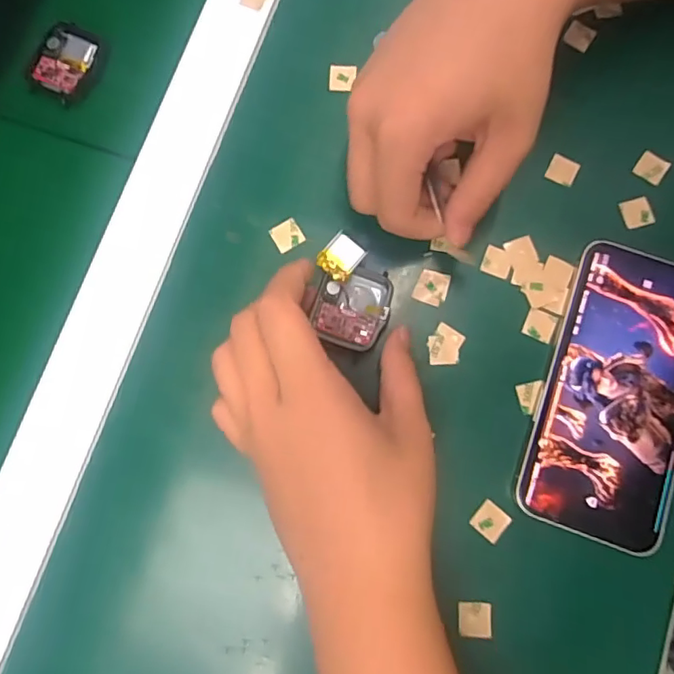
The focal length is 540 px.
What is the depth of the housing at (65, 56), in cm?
31.7
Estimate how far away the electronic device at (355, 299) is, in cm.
28.0
